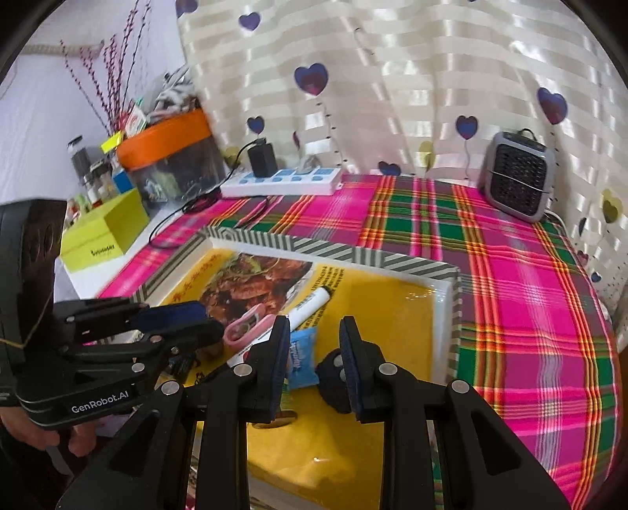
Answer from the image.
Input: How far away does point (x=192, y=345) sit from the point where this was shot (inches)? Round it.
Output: 5 in
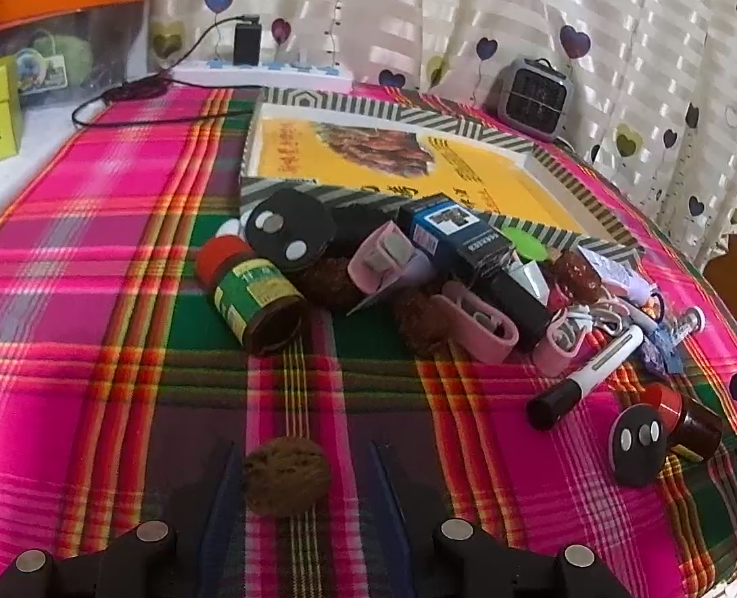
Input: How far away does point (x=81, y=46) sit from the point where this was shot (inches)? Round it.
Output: 14 in
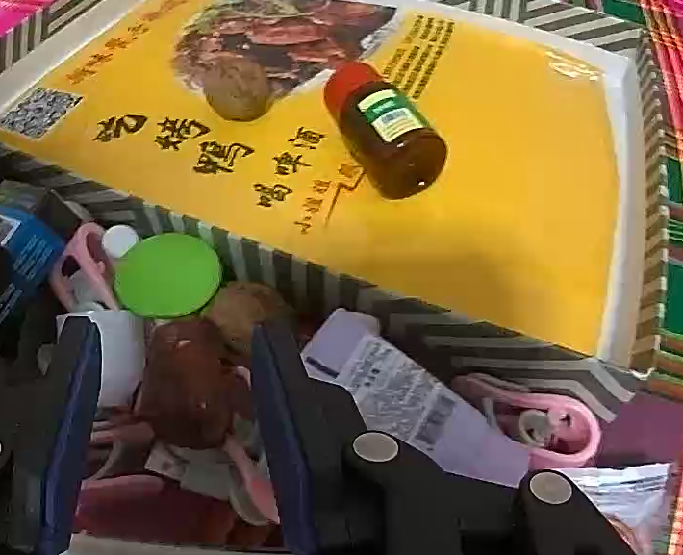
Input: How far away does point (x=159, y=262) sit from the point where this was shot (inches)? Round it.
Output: 7 in
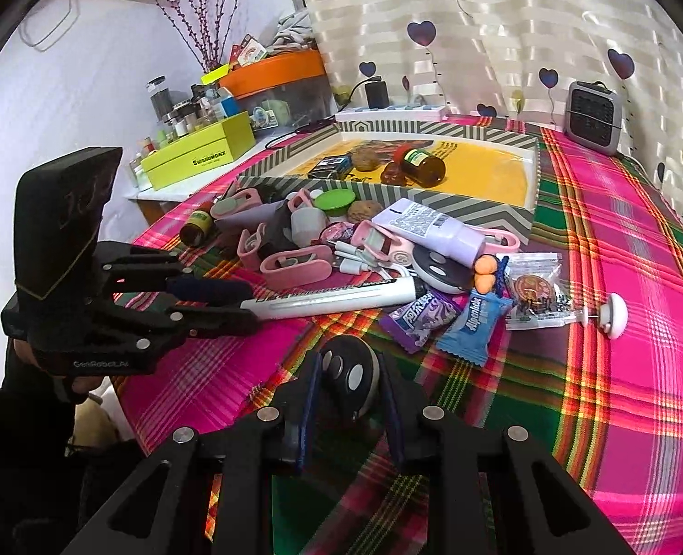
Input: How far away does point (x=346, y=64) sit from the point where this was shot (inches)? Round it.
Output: 23 in
